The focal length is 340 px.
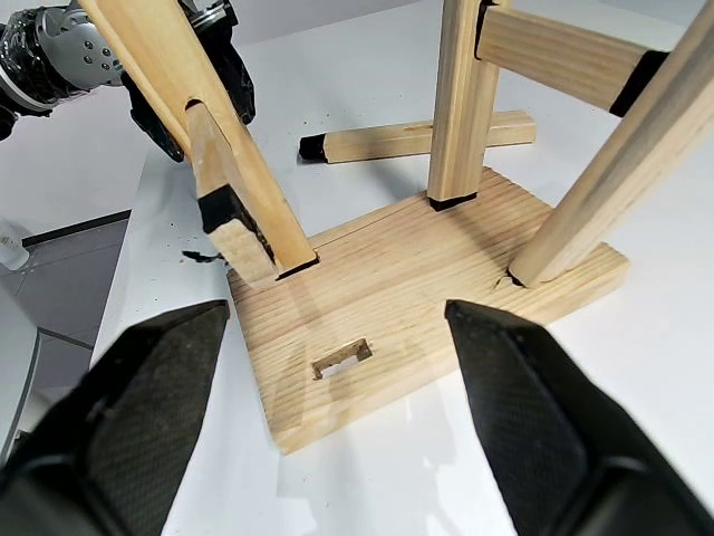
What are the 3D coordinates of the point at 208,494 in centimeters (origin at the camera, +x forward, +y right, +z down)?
(18.4, -7.7, 11.1)

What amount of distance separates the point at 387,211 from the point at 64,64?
10.72 inches

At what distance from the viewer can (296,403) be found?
0.602 ft

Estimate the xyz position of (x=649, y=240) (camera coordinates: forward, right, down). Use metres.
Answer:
(0.243, 0.216, -0.034)

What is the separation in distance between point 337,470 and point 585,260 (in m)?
0.19

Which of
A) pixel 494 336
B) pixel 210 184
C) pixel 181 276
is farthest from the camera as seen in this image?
pixel 181 276

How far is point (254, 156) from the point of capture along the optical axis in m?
0.19

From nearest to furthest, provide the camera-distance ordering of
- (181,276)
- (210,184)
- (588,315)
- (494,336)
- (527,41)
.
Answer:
(494,336) → (210,184) → (527,41) → (588,315) → (181,276)

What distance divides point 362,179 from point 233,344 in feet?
0.68

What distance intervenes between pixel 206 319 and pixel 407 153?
12.64 inches

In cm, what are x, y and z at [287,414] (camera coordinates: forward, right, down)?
(18.0, -3.3, 6.7)

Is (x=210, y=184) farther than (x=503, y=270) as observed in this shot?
No

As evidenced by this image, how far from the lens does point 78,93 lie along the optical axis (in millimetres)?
285

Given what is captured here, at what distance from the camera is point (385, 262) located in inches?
9.28

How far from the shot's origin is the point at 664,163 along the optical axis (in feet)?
0.43

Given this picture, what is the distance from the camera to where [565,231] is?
0.17 m

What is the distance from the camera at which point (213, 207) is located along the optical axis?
115 mm

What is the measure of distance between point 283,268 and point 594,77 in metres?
0.20

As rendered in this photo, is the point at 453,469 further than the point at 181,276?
No

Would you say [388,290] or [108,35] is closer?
[108,35]

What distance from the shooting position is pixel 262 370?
7.83 inches

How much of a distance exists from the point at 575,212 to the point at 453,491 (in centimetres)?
14.7

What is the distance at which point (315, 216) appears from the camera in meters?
0.32
